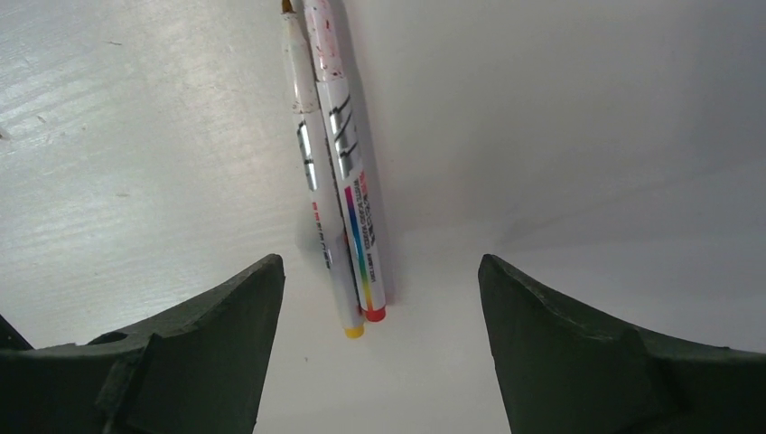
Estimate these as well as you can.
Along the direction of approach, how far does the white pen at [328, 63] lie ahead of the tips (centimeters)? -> ~3.4cm
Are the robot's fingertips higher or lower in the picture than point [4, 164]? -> Lower
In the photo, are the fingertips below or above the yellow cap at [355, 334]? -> Above
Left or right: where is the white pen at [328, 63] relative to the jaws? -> Left
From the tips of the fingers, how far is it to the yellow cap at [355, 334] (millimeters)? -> ~41mm
